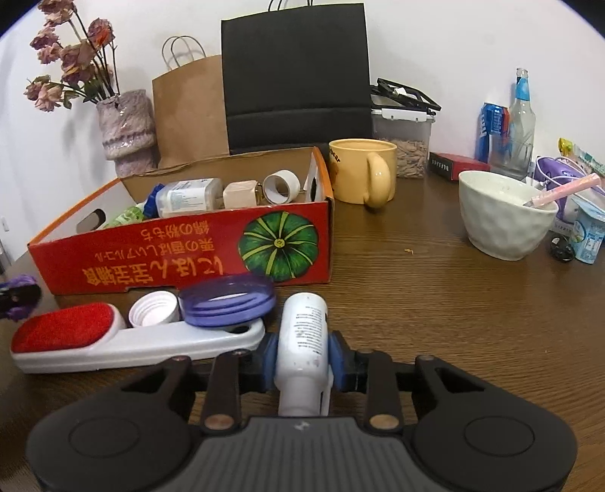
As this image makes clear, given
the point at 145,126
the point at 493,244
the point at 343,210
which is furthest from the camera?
the point at 145,126

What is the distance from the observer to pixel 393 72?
435mm

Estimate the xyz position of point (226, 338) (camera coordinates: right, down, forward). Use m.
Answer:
(-0.046, 0.039, 0.162)

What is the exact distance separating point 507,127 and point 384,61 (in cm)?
28.1

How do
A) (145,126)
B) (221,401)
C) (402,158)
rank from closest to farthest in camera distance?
(221,401) < (402,158) < (145,126)

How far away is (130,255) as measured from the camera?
8.32 inches

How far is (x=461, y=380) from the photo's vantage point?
7.2 centimetres

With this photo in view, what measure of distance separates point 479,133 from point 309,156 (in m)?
0.407

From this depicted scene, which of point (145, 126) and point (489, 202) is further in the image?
point (145, 126)

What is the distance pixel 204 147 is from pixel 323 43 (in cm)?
30.5

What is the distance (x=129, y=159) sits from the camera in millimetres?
512

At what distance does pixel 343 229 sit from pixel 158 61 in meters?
0.612

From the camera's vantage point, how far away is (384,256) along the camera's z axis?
0.256m

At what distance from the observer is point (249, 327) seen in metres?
0.171

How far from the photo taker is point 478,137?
1.542ft

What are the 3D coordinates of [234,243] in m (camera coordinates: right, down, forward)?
(-0.052, -0.022, 0.206)

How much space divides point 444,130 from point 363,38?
26.7 cm

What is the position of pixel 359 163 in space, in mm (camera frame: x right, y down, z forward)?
(69, -137, 330)

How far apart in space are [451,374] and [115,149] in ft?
2.244

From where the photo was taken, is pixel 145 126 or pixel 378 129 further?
pixel 145 126

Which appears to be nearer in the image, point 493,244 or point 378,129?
point 493,244

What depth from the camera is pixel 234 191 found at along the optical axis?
351mm

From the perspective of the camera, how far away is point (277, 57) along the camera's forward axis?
1.202ft
